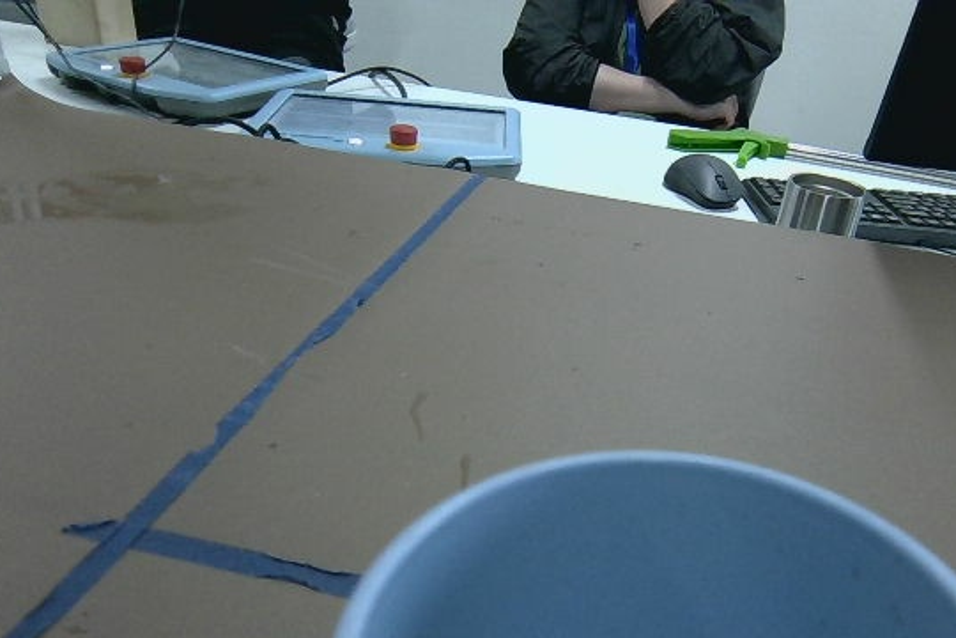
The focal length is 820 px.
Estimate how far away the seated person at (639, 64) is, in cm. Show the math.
True size ≈ 45.7 cm
Opposite edges: (503, 64), (772, 64)
Size in pixels = 772 - 503 = 269 px
Distance from the camera = focal length × true size / size in pixels = 820 × 45.7 / 269 = 139.3 cm
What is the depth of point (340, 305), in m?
0.403
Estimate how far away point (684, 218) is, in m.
0.563
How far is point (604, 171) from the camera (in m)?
0.970
